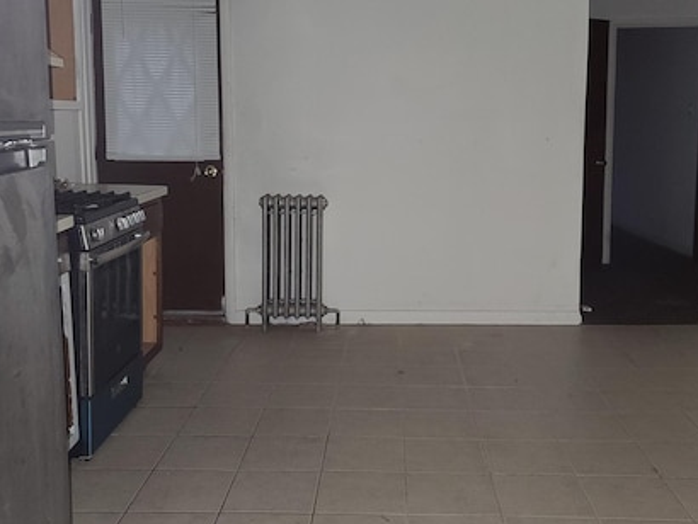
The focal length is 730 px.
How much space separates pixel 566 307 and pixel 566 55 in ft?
5.23

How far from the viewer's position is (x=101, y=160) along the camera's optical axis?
4.66 metres

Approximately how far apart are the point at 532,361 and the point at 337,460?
156cm

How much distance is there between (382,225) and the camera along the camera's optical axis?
4639 millimetres

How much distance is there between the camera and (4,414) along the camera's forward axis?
134 cm

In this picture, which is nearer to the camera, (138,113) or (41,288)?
(41,288)

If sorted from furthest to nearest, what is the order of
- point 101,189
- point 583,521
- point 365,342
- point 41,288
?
point 365,342 > point 101,189 > point 583,521 > point 41,288

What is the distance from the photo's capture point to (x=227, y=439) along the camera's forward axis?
305 centimetres

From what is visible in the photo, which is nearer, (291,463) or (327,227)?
(291,463)

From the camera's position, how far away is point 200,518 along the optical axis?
8.00 feet

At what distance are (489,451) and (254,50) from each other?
2839mm

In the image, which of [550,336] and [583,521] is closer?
[583,521]

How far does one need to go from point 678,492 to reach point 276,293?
8.74 ft

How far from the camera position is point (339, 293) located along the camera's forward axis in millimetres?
4719

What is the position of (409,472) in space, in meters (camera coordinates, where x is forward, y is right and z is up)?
(2.74, 0.22, -0.77)

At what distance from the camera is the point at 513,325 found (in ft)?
15.3

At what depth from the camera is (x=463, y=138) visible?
4.53m

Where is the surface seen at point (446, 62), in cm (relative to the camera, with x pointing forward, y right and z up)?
(445, 61, 124)

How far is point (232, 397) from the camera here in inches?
139

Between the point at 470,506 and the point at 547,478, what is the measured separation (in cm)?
36

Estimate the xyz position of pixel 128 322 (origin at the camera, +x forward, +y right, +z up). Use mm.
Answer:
(3105, -923, -250)

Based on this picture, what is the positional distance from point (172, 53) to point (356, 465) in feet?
9.59

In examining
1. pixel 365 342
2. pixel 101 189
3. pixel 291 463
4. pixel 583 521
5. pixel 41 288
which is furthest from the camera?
pixel 365 342
